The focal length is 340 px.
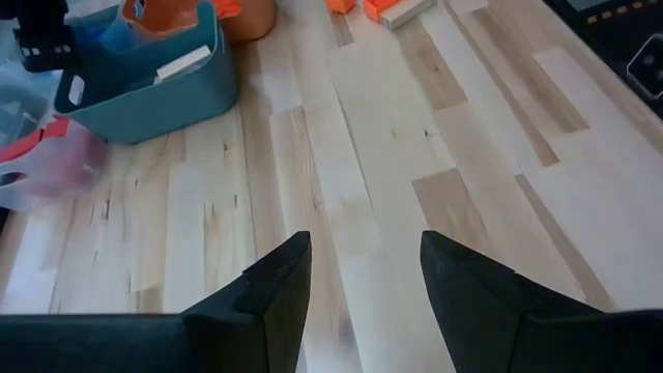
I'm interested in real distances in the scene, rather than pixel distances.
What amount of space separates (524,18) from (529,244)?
29.4 centimetres

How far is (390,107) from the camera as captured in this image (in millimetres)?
382

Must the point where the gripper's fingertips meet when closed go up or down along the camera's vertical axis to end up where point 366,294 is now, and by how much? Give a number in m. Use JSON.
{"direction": "down", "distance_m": 0.071}

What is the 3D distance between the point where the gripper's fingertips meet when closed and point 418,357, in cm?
19.2

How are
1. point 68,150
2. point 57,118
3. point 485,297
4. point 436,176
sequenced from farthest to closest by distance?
point 57,118
point 68,150
point 436,176
point 485,297

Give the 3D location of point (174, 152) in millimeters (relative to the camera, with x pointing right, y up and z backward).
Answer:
(-202, 47, -420)

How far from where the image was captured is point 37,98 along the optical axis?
502mm

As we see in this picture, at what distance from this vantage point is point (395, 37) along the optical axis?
17.21 inches

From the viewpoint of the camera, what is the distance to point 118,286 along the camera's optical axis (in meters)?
0.343

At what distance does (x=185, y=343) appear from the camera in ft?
0.117

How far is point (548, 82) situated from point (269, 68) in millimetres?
337

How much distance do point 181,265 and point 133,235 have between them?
80 millimetres

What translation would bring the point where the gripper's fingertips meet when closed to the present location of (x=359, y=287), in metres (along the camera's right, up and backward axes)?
(0.012, -0.066, -0.183)

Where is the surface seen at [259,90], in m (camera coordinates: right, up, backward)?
(-0.099, 0.131, -0.442)

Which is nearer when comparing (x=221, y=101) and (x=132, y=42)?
(x=221, y=101)

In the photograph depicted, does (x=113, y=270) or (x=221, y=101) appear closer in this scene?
(x=113, y=270)

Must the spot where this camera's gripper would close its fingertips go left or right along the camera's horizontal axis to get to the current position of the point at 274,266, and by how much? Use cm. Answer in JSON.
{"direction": "left", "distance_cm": 2.4}

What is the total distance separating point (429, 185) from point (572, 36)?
25.1 cm

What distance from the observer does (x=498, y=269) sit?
0.076 metres

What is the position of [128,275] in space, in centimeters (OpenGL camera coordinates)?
(-21.5, -8.9, -34.7)

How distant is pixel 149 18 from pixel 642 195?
64.6 cm

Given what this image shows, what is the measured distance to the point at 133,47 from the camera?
467 mm

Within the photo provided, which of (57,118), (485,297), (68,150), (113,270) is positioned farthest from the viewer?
(57,118)

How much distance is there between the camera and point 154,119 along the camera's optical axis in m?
0.406

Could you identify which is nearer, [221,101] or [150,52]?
[221,101]

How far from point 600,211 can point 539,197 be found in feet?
0.153

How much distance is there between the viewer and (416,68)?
0.402m
